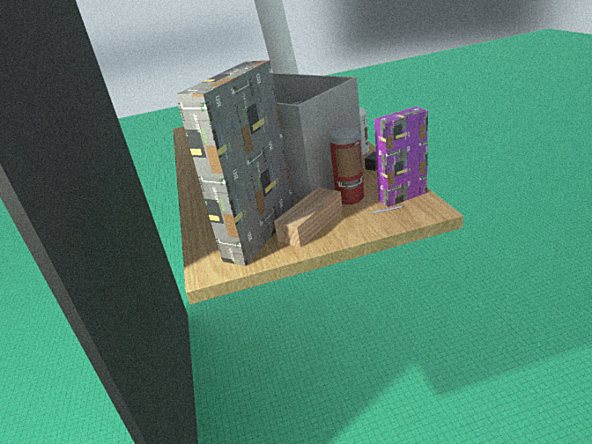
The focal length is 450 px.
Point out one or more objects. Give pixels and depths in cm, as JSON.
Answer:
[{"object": "box", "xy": [239, 156], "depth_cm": 74.3}, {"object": "block", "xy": [308, 217], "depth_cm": 83.1}, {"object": "jar", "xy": [347, 165], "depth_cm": 88.7}]

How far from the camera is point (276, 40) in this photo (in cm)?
124.1

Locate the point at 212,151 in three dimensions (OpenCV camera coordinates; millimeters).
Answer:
(-129, -110, 693)

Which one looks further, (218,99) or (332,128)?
(332,128)

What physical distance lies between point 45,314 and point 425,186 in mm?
1970

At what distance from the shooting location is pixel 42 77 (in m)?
0.85

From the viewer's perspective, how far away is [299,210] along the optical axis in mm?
859

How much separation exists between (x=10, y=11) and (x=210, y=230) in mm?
515

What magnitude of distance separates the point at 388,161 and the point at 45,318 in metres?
1.93

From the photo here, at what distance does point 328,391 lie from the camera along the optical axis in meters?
1.54

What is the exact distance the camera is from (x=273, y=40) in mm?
1243

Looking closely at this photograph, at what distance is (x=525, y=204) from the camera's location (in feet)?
7.72

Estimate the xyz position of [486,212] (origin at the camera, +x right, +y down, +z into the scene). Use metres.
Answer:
(1.005, -0.049, 2.343)

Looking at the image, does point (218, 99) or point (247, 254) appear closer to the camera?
point (218, 99)

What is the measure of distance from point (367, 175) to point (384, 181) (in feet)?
0.52

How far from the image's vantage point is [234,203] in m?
0.75

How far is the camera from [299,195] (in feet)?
3.15
